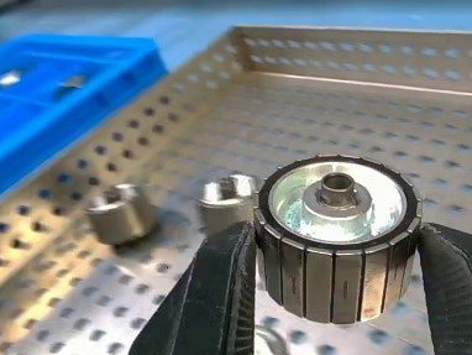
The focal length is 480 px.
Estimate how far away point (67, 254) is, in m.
0.270
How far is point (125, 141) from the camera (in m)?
0.319
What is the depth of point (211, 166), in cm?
29.5
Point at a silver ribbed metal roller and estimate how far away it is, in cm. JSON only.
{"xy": [337, 219], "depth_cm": 10.0}
